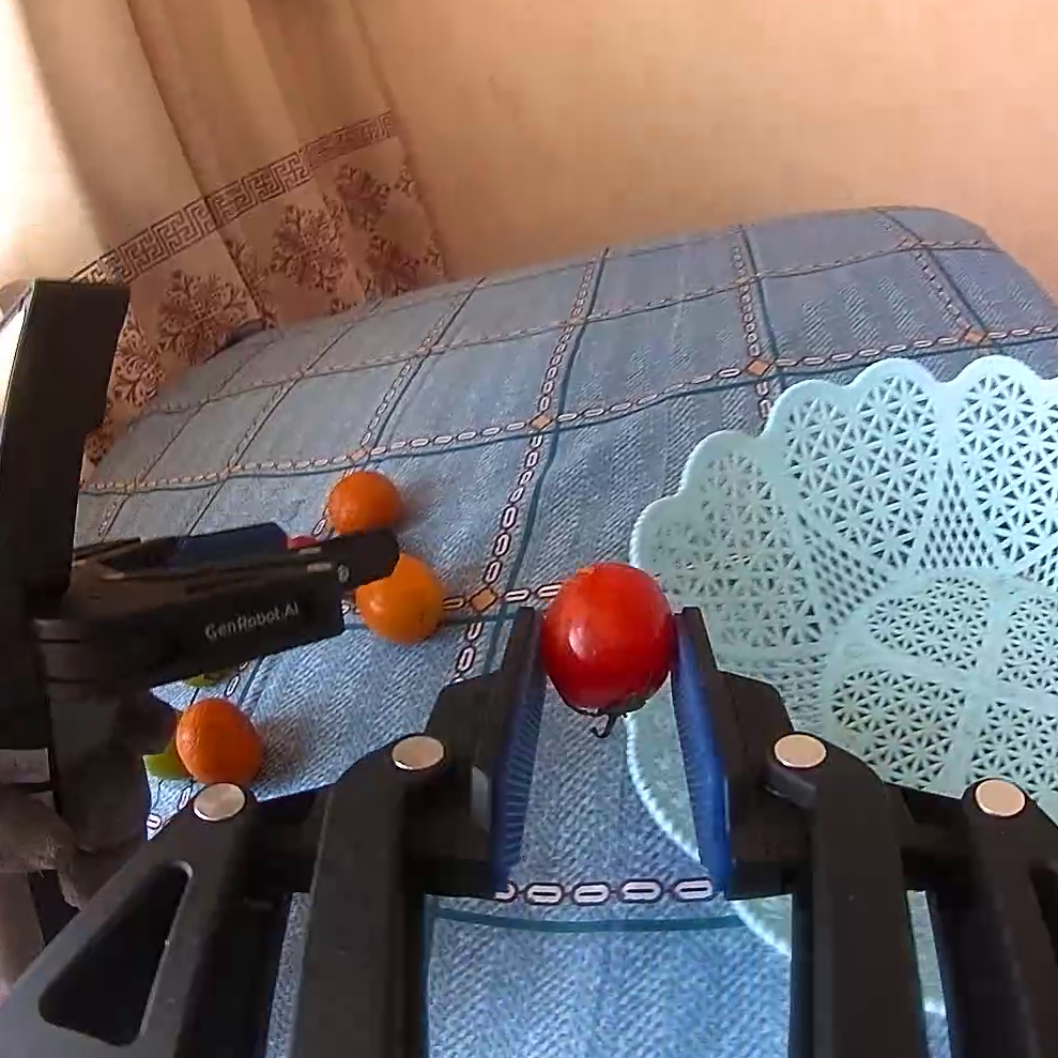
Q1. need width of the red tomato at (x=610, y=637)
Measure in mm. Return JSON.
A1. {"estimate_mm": 26}

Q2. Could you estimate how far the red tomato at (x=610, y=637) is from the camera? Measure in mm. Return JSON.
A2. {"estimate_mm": 109}

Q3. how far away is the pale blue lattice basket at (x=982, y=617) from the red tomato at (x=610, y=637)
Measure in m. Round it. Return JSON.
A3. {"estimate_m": 0.15}

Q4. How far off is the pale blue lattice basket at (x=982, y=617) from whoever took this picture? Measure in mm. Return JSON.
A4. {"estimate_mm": 193}

